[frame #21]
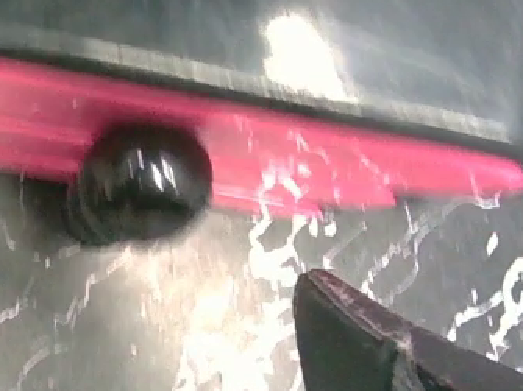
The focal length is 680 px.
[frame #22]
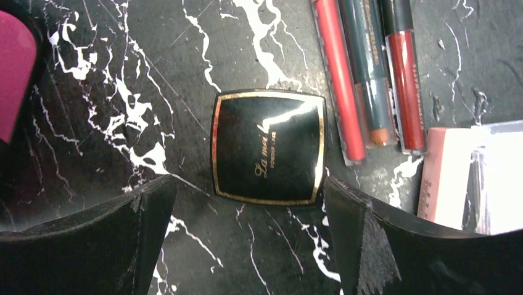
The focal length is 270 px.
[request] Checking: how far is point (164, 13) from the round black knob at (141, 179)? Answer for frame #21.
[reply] The actual distance between point (164, 13) and the round black knob at (141, 179) is close to 37 millimeters.
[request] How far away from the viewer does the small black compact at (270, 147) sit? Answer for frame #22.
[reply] The distance from the camera to the small black compact at (270, 147) is 150 millimeters.
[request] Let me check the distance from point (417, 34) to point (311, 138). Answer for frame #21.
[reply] distance from point (417, 34) to point (311, 138) is roughly 29 millimeters
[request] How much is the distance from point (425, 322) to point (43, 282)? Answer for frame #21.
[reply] In the real scene, point (425, 322) and point (43, 282) are separated by 184 millimeters, point to point.
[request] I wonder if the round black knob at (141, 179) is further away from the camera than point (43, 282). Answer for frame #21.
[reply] nope
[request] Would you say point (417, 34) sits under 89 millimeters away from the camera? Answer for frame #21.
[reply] nope
